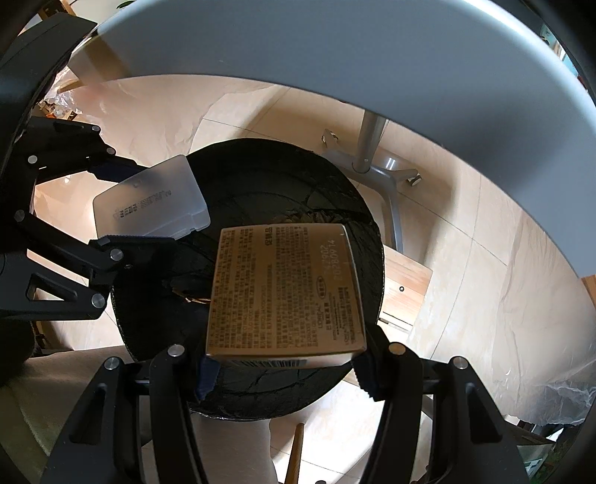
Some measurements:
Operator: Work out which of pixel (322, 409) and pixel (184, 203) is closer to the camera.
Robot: pixel (184, 203)
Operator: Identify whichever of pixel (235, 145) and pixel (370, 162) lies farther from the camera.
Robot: pixel (370, 162)
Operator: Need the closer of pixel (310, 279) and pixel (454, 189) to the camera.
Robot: pixel (310, 279)
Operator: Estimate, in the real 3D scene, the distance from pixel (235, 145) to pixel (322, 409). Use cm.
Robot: approx. 88.5 cm
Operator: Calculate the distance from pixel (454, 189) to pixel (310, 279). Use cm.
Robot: approx. 108.4 cm
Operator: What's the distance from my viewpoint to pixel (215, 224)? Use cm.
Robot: approx. 16.6 cm
